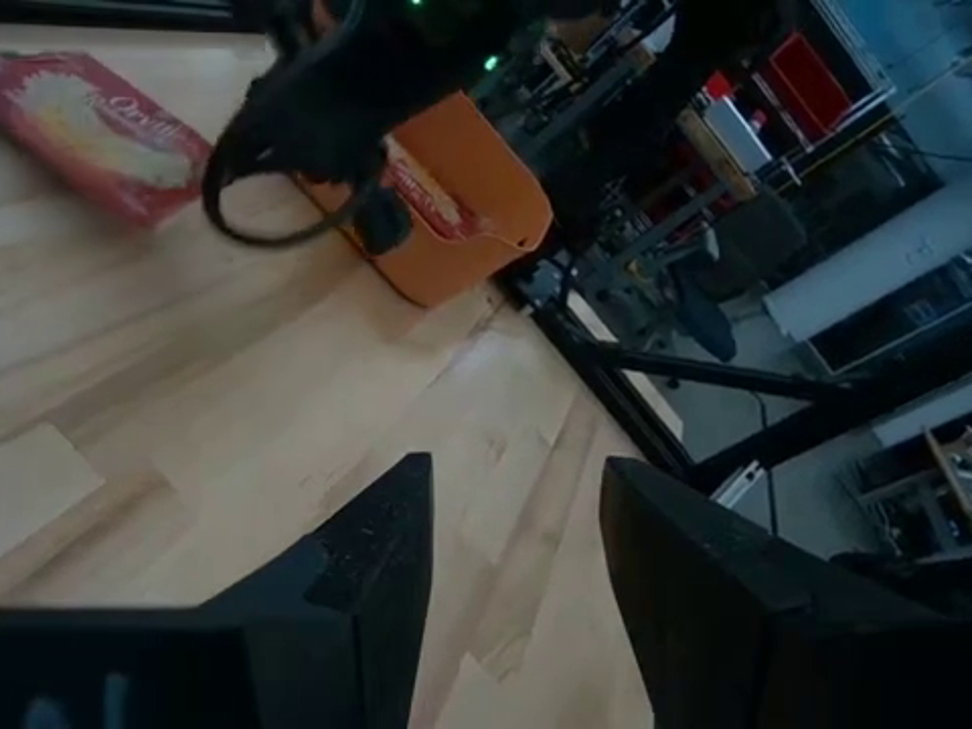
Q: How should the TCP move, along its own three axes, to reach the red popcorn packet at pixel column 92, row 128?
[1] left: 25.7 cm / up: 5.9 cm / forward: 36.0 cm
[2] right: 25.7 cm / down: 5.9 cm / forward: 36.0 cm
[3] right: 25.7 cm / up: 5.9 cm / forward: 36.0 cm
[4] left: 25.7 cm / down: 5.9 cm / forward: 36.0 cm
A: 1
